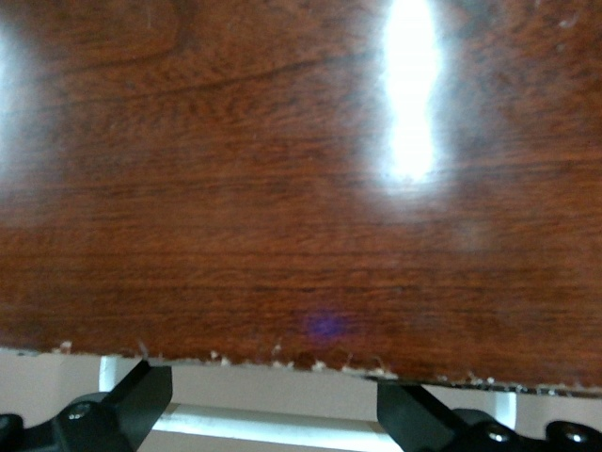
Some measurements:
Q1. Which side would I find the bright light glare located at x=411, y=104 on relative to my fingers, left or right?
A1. I'm going with right.

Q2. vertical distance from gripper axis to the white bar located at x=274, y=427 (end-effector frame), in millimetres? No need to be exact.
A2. Roughly 15 mm down.

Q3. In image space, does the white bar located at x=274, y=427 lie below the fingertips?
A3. Yes.

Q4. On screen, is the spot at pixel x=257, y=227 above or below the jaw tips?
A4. The spot at pixel x=257, y=227 appears above the jaw tips in the 2D image.

